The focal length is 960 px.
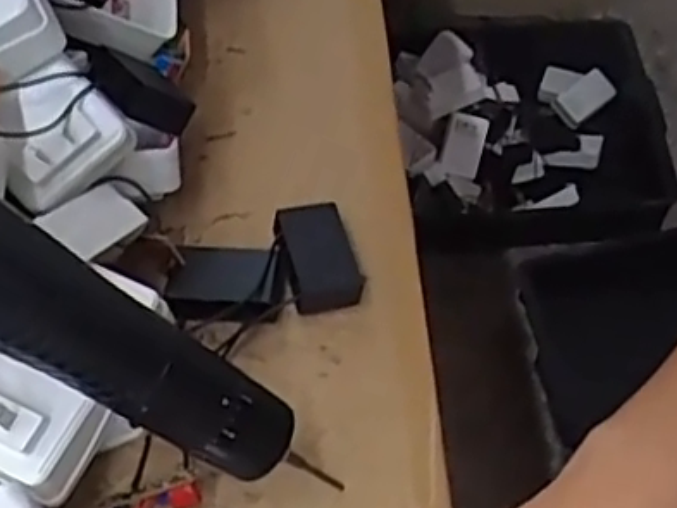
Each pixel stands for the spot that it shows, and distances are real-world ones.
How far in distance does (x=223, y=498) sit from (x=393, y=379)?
0.087 m

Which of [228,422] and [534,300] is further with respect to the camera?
[534,300]

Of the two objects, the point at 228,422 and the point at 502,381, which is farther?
the point at 502,381

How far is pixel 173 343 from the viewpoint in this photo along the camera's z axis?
1.113ft

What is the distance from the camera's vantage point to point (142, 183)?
1.427 ft

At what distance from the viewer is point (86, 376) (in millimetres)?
323

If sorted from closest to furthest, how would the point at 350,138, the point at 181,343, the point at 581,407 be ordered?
the point at 181,343, the point at 350,138, the point at 581,407

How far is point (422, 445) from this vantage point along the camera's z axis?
40.4cm

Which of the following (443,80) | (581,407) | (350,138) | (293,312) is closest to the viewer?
(293,312)

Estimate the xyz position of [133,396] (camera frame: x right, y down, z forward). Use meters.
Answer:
(-0.069, 0.048, 0.329)

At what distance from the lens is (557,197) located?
1.255 metres

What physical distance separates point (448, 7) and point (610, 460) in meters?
1.152

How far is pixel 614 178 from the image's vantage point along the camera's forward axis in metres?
1.319

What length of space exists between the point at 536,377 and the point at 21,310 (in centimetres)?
94.0

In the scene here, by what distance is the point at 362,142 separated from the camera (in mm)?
483

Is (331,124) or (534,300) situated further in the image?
(534,300)

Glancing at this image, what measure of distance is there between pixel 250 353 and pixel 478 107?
91.3cm

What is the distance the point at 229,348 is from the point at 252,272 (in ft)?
0.114

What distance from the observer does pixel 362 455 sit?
0.403m

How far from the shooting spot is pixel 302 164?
0.481 m

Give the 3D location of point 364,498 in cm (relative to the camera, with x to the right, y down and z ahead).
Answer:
(1.1, 9.9, 39.3)

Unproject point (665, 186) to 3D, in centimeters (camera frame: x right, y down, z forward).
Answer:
(46.9, -9.6, 135.0)

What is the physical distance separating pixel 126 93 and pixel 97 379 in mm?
145
